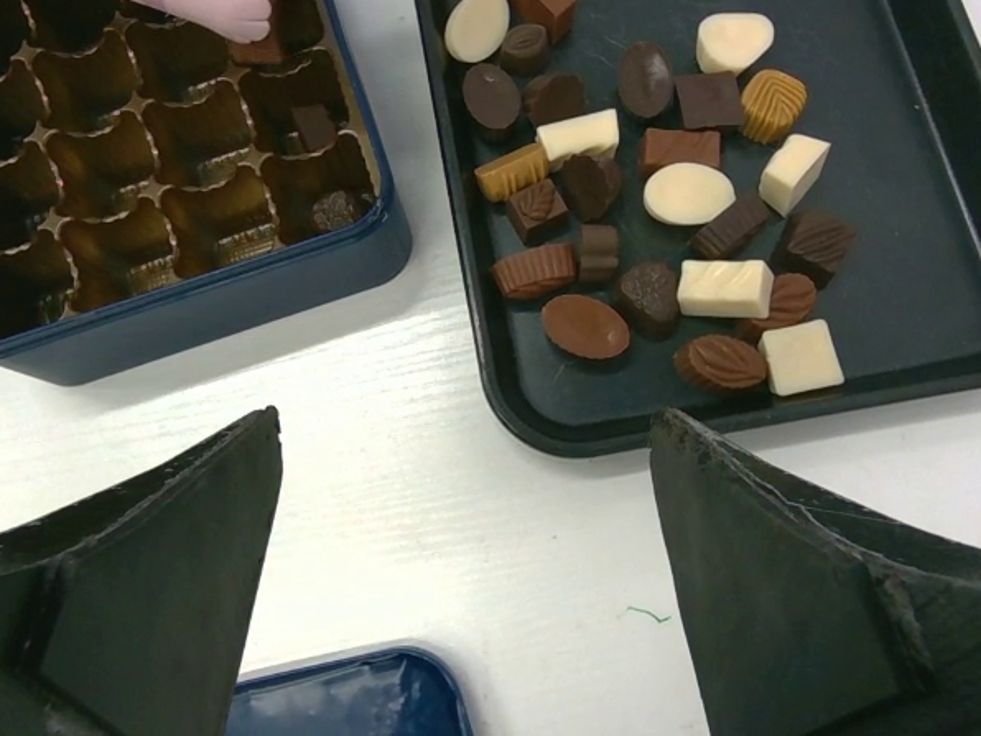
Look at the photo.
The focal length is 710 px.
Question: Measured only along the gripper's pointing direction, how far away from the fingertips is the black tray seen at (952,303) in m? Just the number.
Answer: 0.125

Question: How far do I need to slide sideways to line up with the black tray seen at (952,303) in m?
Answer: 0.210 right

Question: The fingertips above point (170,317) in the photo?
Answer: no

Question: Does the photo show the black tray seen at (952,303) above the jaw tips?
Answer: yes

